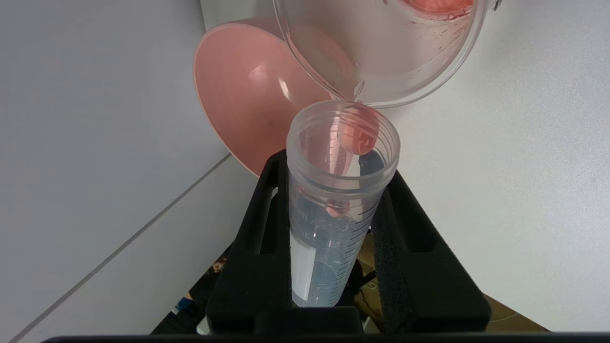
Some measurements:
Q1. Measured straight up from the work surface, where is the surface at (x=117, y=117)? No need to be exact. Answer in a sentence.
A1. Relative to the work surface, the height of the surface at (x=117, y=117) is 129 mm.

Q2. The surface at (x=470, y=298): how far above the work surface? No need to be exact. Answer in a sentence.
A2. The surface at (x=470, y=298) is 177 mm above the work surface.

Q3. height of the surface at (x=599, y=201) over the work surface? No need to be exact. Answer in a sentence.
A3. Relative to the work surface, the height of the surface at (x=599, y=201) is 0 mm.

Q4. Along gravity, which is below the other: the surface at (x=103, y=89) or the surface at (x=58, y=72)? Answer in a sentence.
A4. The one that's lower is the surface at (x=103, y=89).

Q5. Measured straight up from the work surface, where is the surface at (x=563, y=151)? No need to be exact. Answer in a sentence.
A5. The surface at (x=563, y=151) is 0 mm above the work surface.

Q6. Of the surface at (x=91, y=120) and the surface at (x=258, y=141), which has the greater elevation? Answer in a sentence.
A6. The one that's higher is the surface at (x=91, y=120).

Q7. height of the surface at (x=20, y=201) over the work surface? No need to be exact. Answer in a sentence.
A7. Measured up from the work surface, the surface at (x=20, y=201) is at 225 mm.

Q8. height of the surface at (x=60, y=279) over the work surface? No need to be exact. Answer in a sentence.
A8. Relative to the work surface, the height of the surface at (x=60, y=279) is 254 mm.

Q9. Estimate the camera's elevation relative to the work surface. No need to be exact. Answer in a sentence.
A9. The lens's height over the work surface is 216 mm.

